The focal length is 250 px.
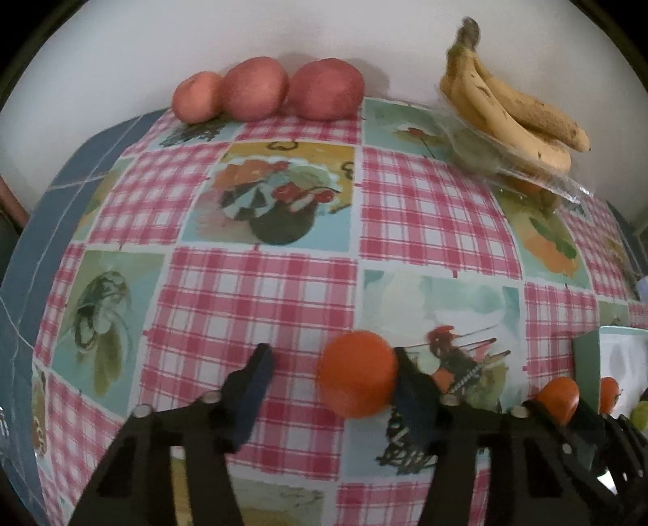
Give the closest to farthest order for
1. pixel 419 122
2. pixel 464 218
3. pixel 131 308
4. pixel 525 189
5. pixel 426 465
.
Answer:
1. pixel 426 465
2. pixel 131 308
3. pixel 464 218
4. pixel 525 189
5. pixel 419 122

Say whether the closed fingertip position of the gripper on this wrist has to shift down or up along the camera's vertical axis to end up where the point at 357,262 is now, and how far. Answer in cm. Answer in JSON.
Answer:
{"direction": "up", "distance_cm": 4.7}

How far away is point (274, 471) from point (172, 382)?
0.240 ft

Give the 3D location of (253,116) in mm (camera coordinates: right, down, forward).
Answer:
(-78, -174, 206)

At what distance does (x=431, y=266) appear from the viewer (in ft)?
0.464

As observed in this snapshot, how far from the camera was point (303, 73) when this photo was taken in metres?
0.173

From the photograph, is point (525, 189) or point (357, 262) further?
point (525, 189)

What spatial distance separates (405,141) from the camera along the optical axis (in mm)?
207

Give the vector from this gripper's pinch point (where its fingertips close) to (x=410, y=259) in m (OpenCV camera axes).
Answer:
(0.049, -0.049, 0.012)

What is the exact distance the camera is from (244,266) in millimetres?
140

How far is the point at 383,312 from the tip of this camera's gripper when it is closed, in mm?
36

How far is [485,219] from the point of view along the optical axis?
160 millimetres

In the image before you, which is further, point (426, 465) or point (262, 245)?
point (262, 245)

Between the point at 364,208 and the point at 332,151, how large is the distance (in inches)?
2.75

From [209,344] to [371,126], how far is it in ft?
0.792

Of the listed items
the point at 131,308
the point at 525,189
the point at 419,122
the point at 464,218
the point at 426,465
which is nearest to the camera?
the point at 426,465

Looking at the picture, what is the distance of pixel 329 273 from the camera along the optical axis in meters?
0.139

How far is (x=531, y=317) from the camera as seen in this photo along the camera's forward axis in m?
0.130

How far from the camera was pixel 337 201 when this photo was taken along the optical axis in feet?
0.525

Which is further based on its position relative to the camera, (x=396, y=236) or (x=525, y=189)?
(x=525, y=189)

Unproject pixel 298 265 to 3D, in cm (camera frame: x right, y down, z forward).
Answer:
(-1.7, -1.1, 14.0)

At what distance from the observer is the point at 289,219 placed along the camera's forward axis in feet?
0.499

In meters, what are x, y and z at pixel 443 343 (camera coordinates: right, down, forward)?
(0.064, 0.033, 0.125)

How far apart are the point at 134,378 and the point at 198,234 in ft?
0.340

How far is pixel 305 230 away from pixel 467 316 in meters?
0.111

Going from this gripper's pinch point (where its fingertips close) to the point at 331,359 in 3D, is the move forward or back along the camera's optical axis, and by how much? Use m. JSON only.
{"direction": "back", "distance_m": 0.029}

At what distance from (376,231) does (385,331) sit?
0.062 meters
